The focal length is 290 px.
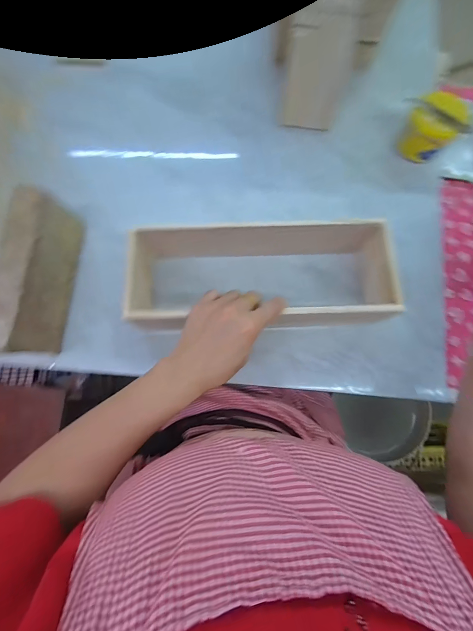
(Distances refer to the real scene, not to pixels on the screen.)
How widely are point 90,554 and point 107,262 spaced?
1.230 feet

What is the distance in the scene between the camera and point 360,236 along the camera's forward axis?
1.286 ft

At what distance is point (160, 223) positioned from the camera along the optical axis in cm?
48.8

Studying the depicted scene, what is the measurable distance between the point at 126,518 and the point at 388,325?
418 mm

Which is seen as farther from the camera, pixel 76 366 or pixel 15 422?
pixel 15 422

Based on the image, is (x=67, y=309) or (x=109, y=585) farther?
(x=67, y=309)

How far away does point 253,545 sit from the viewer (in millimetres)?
165

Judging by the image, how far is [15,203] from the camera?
0.34m

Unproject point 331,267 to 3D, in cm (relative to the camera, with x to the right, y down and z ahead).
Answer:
(14.5, -7.3, 43.5)

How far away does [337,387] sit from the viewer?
16.61 inches

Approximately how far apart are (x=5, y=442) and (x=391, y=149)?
974 mm

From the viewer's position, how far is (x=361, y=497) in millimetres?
208

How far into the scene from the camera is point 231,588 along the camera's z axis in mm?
145

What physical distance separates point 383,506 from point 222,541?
0.12 m

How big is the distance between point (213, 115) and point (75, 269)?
362 mm

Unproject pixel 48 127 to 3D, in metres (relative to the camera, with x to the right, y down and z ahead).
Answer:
(-0.318, -0.318, 0.486)

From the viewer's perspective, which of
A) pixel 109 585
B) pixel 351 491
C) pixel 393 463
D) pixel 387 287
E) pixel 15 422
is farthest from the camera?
pixel 393 463

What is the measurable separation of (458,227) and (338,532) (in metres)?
0.52

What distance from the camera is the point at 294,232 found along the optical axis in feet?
1.43

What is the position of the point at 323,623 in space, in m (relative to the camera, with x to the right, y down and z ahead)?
(0.041, 0.147, 0.137)

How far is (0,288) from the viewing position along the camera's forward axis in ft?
1.15

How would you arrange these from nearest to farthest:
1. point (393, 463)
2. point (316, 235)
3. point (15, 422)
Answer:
point (316, 235), point (15, 422), point (393, 463)

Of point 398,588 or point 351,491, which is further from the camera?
point 351,491
